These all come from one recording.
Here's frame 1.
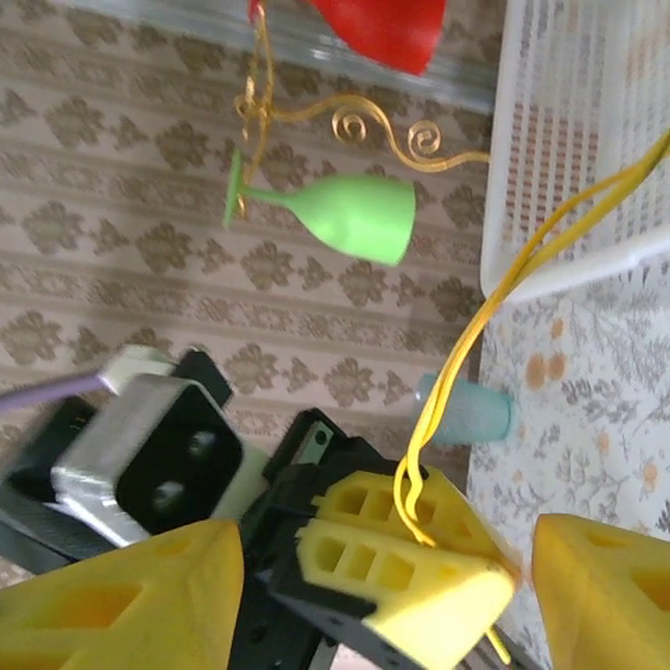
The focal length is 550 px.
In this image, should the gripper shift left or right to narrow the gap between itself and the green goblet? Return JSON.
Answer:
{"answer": "left"}
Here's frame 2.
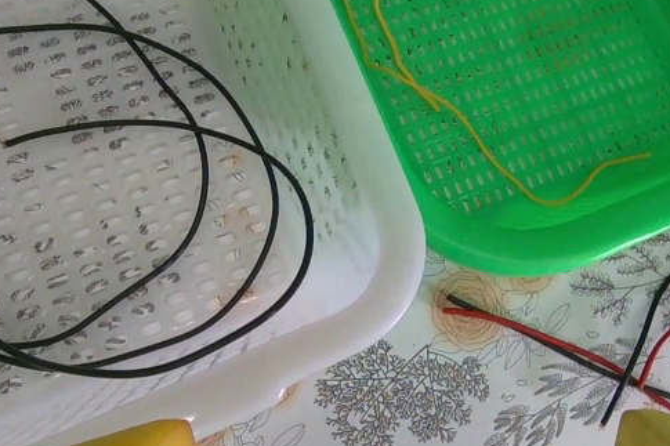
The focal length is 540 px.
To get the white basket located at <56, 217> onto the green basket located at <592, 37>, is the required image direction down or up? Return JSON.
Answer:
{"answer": "up"}
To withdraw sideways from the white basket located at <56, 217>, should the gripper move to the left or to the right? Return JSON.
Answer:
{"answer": "right"}
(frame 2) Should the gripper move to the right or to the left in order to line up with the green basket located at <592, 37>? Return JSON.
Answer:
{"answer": "right"}
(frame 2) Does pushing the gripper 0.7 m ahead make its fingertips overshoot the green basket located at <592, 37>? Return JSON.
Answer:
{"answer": true}
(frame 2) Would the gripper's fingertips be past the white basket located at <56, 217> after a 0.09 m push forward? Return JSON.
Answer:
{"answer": false}
